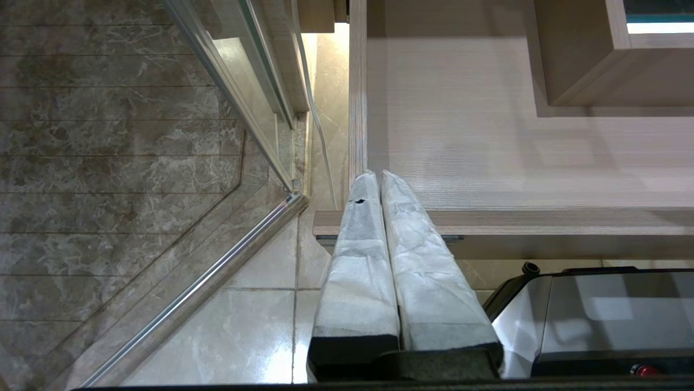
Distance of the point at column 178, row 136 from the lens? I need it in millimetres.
681mm
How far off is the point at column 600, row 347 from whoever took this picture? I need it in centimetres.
39.0cm
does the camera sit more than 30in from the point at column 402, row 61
nope
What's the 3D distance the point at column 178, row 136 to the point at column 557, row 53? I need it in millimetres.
632mm
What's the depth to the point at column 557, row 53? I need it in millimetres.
412mm
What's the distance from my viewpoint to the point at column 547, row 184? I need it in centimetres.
41.5cm
